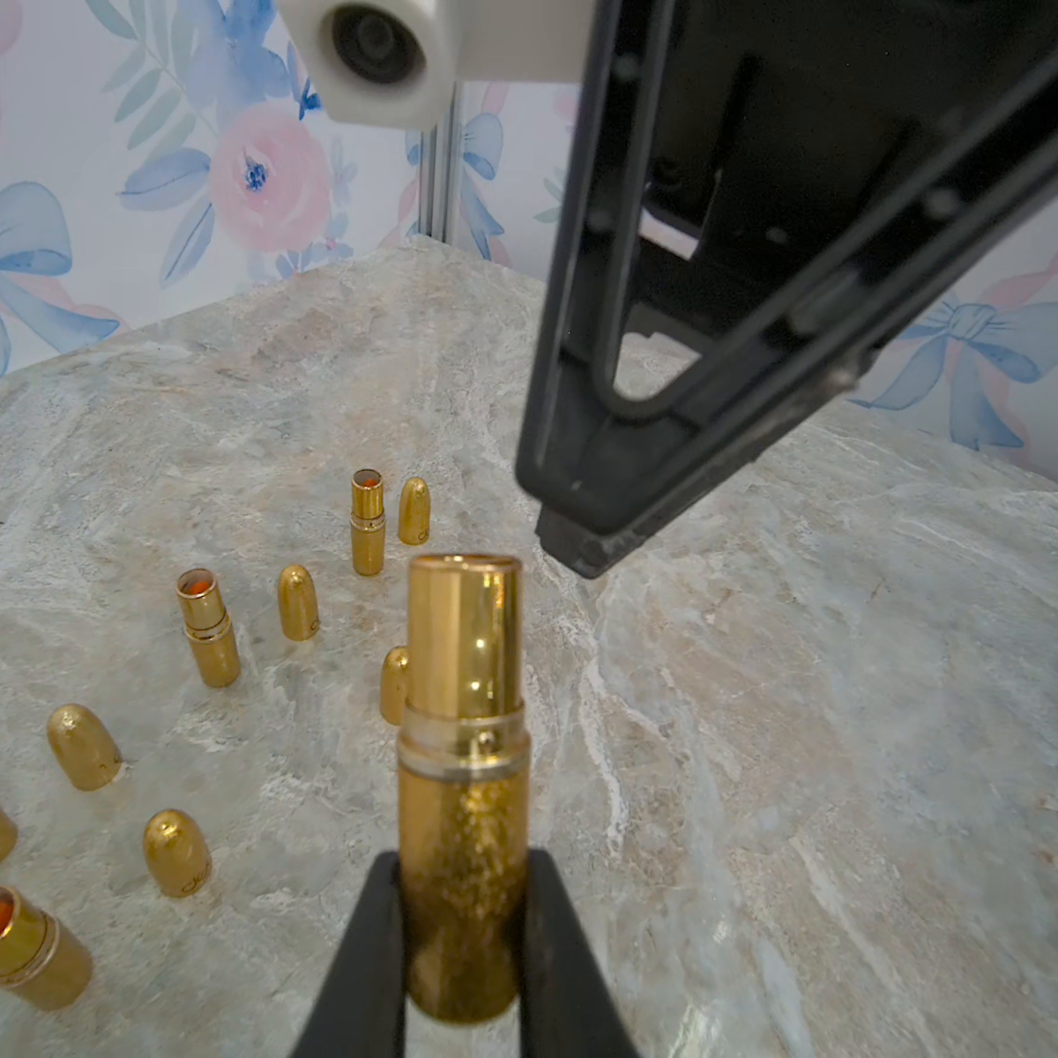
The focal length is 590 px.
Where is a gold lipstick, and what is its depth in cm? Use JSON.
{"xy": [461, 733], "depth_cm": 7.7}
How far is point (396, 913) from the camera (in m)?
0.08
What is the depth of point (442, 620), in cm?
7.7
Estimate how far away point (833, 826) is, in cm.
26.5
